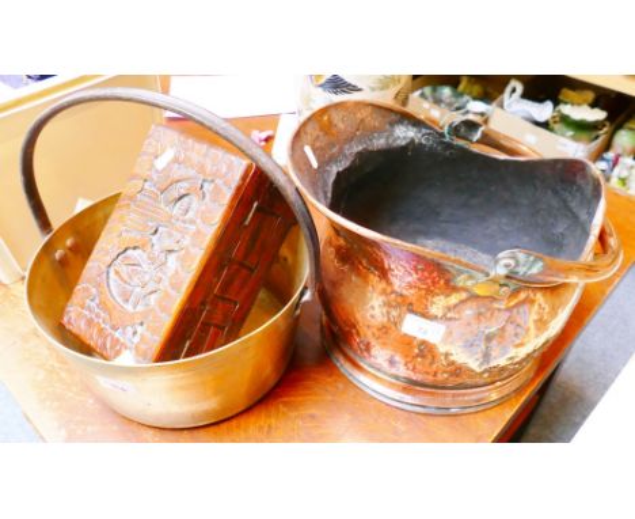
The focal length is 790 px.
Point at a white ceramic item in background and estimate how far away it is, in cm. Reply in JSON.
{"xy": [350, 90], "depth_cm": 126.0}
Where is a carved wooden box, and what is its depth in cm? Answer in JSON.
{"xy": [178, 254], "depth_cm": 85.2}
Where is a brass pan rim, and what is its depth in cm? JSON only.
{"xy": [152, 366], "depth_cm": 79.2}
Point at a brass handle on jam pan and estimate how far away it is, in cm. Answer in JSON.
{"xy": [191, 116], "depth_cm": 78.9}
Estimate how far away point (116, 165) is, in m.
1.24
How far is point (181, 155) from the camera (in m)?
0.88
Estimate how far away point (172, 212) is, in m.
0.87
